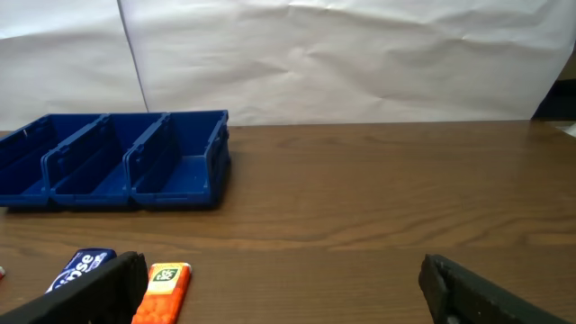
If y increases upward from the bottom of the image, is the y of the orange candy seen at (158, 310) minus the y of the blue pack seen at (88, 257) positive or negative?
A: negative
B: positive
A
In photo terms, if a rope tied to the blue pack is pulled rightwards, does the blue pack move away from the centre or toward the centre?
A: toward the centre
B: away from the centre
A
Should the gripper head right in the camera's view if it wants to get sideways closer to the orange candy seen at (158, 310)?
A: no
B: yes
A
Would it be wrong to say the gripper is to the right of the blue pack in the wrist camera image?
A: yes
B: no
B
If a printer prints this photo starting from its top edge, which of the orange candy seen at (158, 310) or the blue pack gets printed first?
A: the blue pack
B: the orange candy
A
